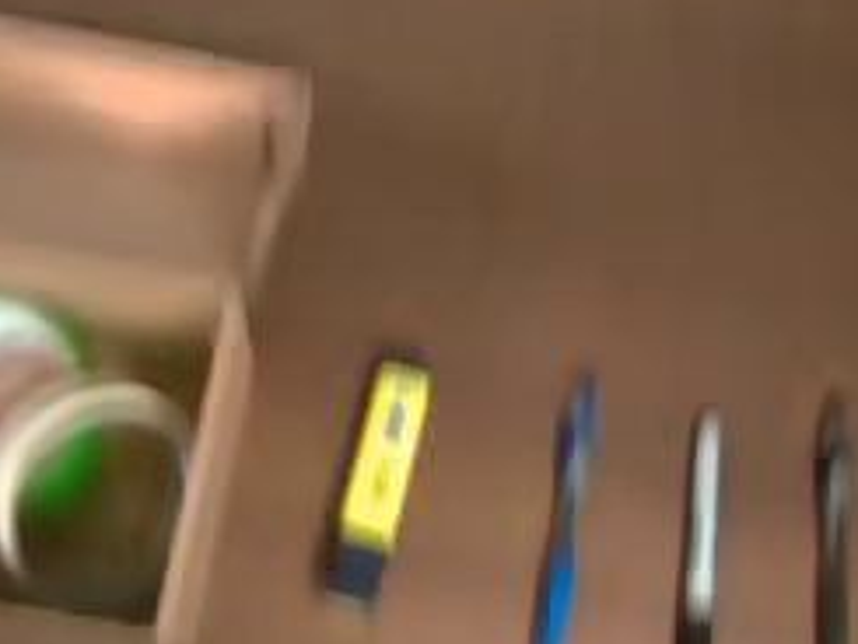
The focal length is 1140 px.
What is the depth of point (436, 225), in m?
0.574
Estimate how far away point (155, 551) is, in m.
0.506
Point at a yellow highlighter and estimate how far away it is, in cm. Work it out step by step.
Pixel: (372, 509)
Edges: (349, 600), (406, 355)
Apparent size = √((406 - 349)² + (600 - 355)²) = 252 px
Real size ≈ 11.5 cm
Distance from the camera = focal length · real size / apparent size = 1140 · 11.5 / 252 = 52.0 cm
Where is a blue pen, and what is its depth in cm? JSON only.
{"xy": [572, 442], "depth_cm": 54.3}
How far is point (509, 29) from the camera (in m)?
0.615
